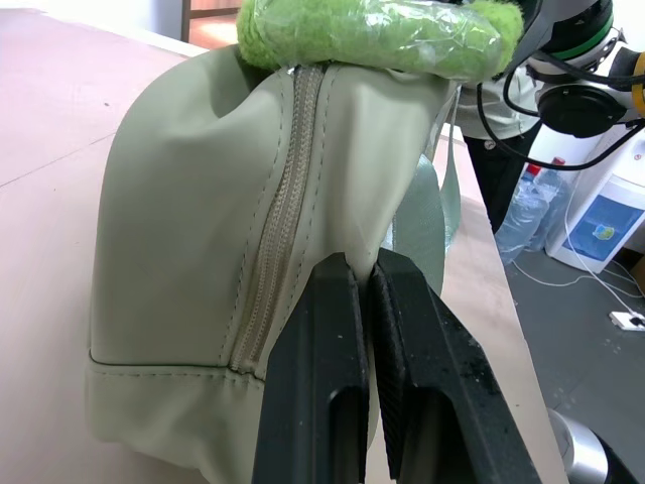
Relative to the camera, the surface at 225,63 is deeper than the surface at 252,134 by 2 centimeters.
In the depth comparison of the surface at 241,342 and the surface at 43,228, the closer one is the surface at 241,342.
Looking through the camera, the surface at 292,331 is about 7 centimeters away.
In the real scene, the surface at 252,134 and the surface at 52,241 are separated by 21 centimeters, point to point.
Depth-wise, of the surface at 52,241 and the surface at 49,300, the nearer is the surface at 49,300.
